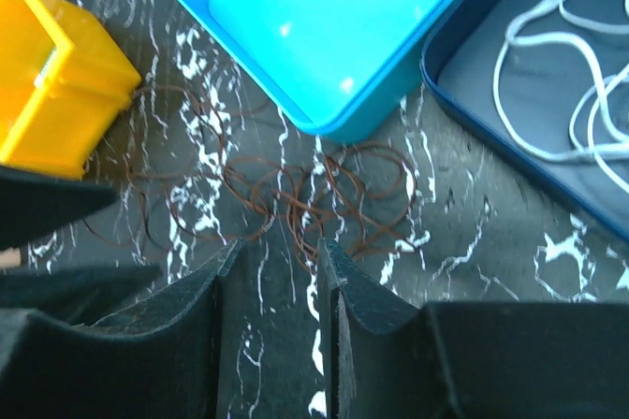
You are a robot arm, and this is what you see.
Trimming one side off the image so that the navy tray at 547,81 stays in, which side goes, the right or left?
left
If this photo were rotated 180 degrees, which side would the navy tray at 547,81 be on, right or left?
left
